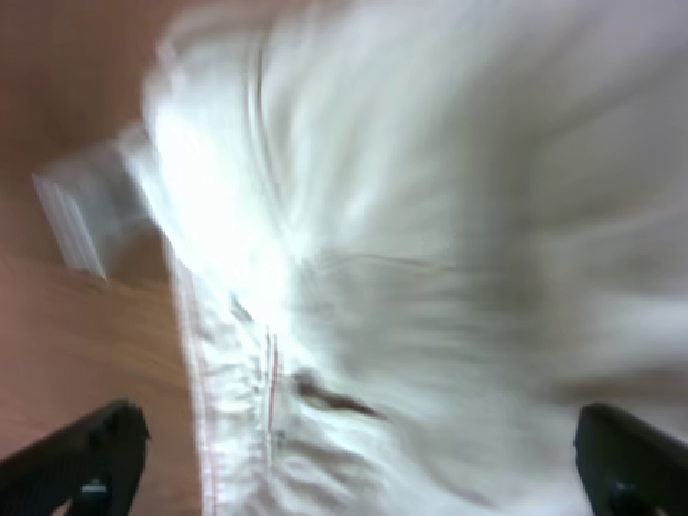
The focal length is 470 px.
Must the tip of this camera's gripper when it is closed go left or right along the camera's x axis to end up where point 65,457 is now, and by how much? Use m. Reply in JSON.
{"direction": "left", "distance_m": 0.046}

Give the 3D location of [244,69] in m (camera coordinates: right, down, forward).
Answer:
(-0.050, -0.096, 0.238)

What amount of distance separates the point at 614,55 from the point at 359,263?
13.7 cm

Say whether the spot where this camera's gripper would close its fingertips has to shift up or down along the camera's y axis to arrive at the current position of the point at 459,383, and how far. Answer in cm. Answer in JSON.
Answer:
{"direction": "down", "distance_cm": 2.6}

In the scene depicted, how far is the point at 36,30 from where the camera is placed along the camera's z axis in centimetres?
30.8

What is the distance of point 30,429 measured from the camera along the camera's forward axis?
0.45 meters

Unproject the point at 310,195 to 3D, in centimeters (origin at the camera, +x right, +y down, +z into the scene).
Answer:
(-1.7, -3.2, 23.7)

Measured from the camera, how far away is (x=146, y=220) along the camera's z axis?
0.30 metres

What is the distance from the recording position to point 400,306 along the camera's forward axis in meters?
0.23

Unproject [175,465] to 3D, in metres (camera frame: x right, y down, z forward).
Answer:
(-0.126, 0.155, 0.352)

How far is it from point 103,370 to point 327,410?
0.665ft

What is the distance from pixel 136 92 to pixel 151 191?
59mm

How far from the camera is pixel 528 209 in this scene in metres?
0.19

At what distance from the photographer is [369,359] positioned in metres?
0.24

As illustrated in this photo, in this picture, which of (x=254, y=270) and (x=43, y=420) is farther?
(x=43, y=420)

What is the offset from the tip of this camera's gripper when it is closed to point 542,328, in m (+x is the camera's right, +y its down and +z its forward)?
(0.083, -0.004, 0.103)

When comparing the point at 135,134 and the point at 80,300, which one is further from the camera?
the point at 80,300

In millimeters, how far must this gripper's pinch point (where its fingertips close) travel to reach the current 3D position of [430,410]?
152

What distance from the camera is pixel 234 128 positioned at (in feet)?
0.82

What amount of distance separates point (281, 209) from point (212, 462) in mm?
196

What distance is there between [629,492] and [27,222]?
41.7 cm

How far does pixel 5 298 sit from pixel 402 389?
37.0 cm

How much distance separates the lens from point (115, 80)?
285mm

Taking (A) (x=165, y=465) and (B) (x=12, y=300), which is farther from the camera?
(B) (x=12, y=300)

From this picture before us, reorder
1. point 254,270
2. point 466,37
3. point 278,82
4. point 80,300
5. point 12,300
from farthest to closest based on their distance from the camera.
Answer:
point 12,300 → point 80,300 → point 254,270 → point 278,82 → point 466,37

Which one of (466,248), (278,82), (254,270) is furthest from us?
(254,270)

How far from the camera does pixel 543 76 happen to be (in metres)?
0.17
